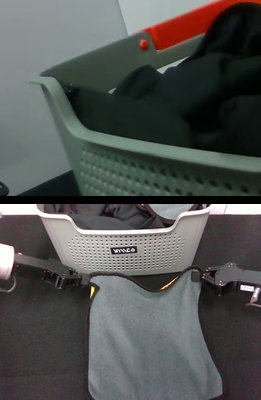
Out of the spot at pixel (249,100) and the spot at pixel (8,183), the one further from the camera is the spot at pixel (8,183).
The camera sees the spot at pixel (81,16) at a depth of 82 cm.
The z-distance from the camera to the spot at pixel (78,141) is 39 cm.
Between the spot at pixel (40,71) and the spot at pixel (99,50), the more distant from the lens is the spot at pixel (40,71).
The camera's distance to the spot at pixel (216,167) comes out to 25 cm.
